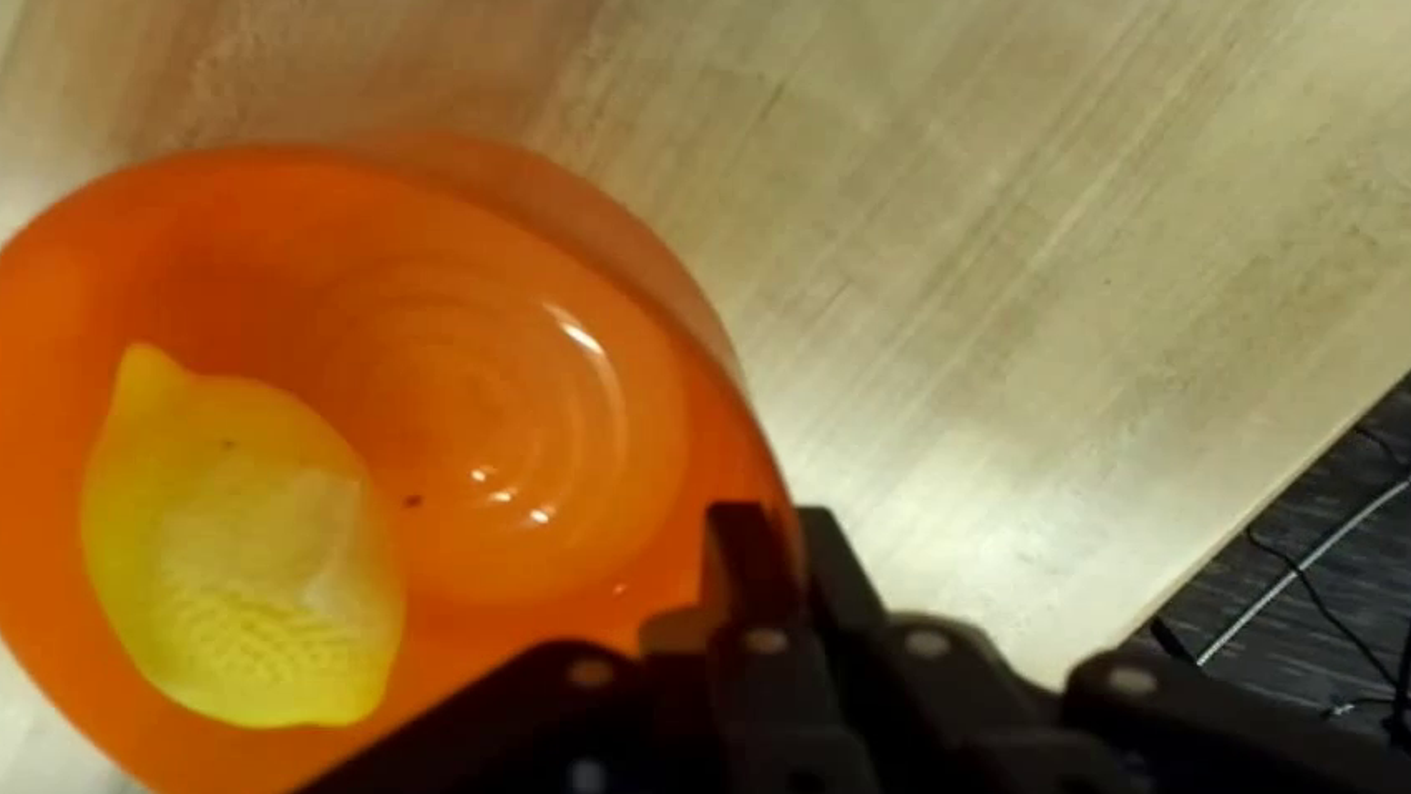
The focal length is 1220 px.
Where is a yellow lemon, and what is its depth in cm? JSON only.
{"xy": [246, 582], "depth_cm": 19.5}
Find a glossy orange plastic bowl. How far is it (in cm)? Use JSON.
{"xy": [400, 294], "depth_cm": 20.9}
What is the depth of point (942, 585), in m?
0.270
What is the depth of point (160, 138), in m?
0.211
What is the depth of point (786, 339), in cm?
23.7
